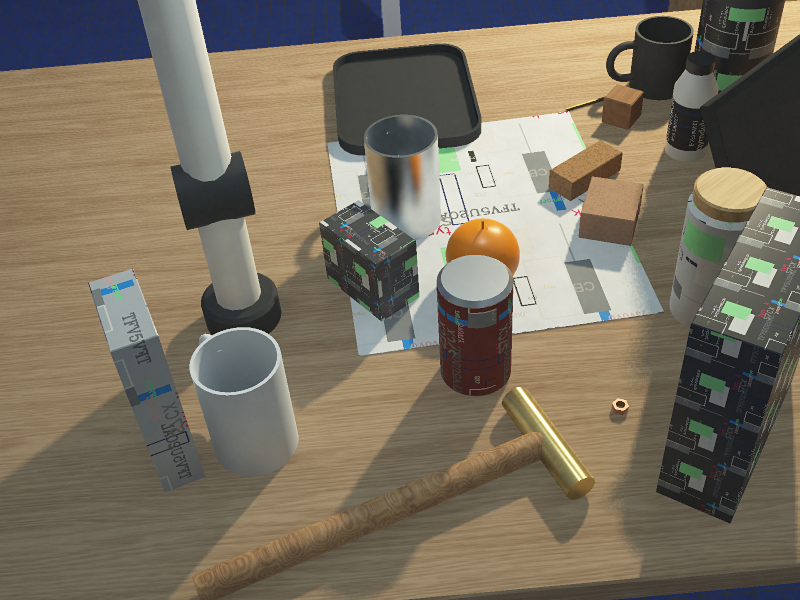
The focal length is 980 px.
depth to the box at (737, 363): 67.9 cm
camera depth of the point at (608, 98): 117.8 cm
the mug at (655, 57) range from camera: 119.3 cm
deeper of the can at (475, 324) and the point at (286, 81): the point at (286, 81)
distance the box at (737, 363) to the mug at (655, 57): 62.0 cm
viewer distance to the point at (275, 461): 85.1 cm
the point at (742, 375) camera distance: 68.3 cm
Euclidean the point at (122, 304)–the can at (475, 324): 28.9 cm
